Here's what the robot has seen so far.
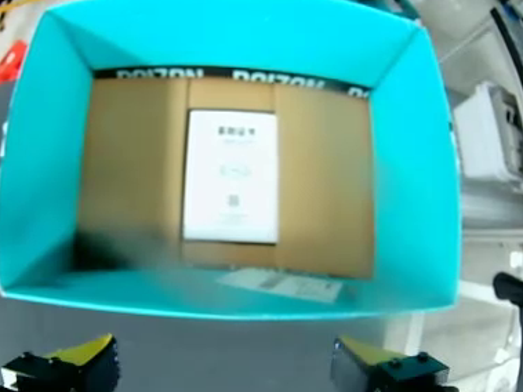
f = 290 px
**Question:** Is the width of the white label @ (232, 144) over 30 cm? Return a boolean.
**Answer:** False

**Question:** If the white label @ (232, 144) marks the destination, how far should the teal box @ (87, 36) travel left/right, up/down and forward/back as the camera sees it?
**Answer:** 16.8 cm to the right, 11.7 cm down, 9.8 cm forward

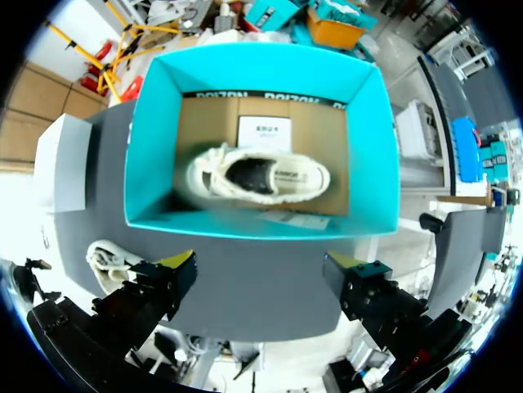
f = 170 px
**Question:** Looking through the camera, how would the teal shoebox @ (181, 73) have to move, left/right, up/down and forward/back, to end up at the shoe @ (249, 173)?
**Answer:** 13.6 cm to the right, 20.0 cm down, 3.9 cm forward

